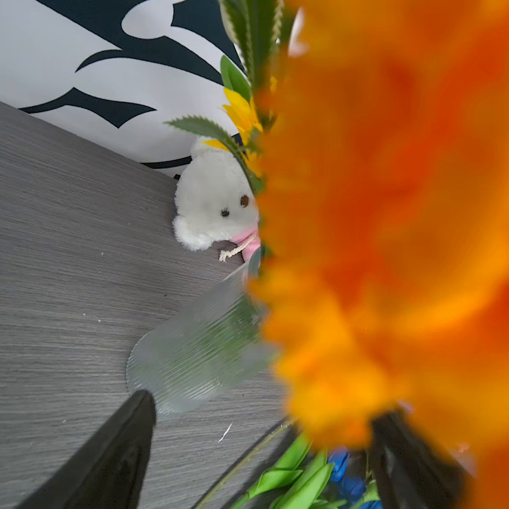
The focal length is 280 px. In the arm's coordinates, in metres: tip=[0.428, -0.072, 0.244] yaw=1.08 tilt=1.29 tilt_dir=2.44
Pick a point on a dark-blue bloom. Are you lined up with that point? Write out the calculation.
Dark-blue bloom: at (338, 457)
Where the gripper would land if lowered vertically: (87, 475)
Gap right in the picture ~ 0.277 m
Gap up in the picture ~ 0.033 m
Picture right, in the arm's axes = (cos(yaw), sin(yaw)) = (cos(1.08), sin(1.08)) = (0.471, 0.882)
Picture up, in the arm's axes = (-sin(yaw), cos(yaw)) = (-0.882, 0.471)
Move = gap right * picture right + gap up * picture up = 0.277 * (0.471, 0.882) + 0.033 * (-0.882, 0.471) = (0.101, 0.260) m
Goal = tip + move = (0.428, -0.072) + (0.101, 0.260) = (0.529, 0.188) m
Distance to move = sqrt(0.101**2 + 0.260**2) = 0.279 m
Lined up (within 0.02 m)? 0.279 >= 0.02, so no
